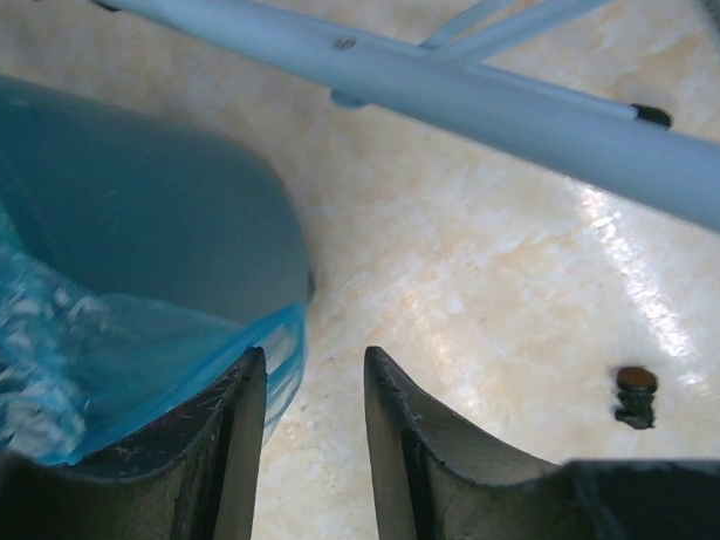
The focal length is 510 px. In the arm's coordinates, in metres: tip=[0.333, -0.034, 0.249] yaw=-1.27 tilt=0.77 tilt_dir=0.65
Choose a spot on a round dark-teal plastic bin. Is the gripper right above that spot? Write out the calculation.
Round dark-teal plastic bin: at (129, 198)
Where the gripper would land: (420, 265)
Offset right in the image ≈ -0.075 m
Offset up in the image ≈ 0.045 m
Image right, in the arm's axes = (cos(yaw), sin(yaw)) = (cos(-1.27), sin(-1.27)) = (0.296, -0.955)
Image up, in the arm's axes = (-sin(yaw), cos(yaw)) = (0.955, 0.296)
Move = offset right × image right + offset up × image up = -0.075 × (0.296, -0.955) + 0.045 × (0.955, 0.296) = (0.021, 0.085) m
Goal = tip + move = (0.333, -0.034) + (0.021, 0.085) = (0.354, 0.051) m
Length of the move = √(0.021² + 0.085²) = 0.088 m
Lined up (within 0.02 m)? 0.088 ≥ 0.02, so no
